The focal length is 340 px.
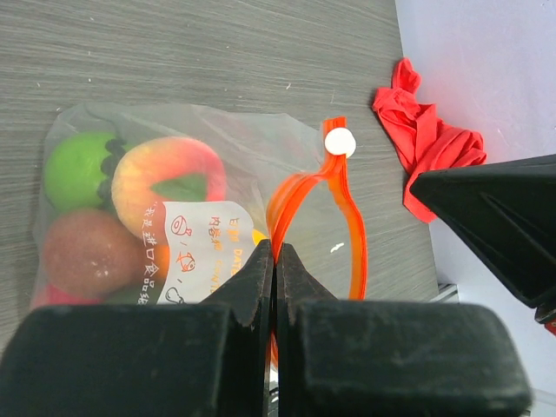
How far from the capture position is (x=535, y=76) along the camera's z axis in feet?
1.909

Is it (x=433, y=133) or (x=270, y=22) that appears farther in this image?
(x=433, y=133)

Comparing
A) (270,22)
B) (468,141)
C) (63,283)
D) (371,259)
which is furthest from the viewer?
(468,141)

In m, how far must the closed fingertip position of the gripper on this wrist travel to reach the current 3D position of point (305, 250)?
0.335

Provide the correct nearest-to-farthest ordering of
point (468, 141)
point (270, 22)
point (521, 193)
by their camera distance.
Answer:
1. point (521, 193)
2. point (270, 22)
3. point (468, 141)

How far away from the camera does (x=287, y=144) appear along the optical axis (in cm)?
47.7

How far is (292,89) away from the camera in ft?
1.615

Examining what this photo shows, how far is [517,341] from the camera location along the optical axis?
662 mm

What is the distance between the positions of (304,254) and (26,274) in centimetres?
31.6

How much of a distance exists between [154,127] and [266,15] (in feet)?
0.805

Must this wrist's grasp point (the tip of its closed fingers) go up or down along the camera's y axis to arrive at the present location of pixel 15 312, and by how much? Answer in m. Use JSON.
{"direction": "down", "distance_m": 0.067}

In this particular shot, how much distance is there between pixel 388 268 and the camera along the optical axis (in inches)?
23.50

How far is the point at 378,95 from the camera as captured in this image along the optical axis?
0.601m

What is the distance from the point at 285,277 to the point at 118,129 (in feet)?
1.004

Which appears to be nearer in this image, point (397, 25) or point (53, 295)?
point (53, 295)

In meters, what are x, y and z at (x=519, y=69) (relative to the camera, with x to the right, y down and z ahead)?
(0.427, -0.249, 0.597)

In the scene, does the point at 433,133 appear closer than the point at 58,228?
No

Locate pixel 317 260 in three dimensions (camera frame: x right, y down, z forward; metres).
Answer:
(0.056, 0.073, 0.493)

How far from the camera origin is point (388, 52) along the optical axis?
2.168ft

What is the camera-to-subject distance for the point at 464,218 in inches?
6.73

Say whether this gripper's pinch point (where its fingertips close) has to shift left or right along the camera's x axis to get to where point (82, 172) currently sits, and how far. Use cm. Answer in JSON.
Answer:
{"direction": "left", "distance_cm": 17.6}

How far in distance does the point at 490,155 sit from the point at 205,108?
1.817ft

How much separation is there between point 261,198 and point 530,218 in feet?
1.049

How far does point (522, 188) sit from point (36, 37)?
38.9 centimetres

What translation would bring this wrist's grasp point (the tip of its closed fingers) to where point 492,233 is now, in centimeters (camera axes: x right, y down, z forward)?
(10.6, -0.6, 1.4)

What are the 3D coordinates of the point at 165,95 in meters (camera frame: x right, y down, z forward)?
(-0.125, -0.126, 0.374)

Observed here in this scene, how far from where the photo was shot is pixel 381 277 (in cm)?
58.2
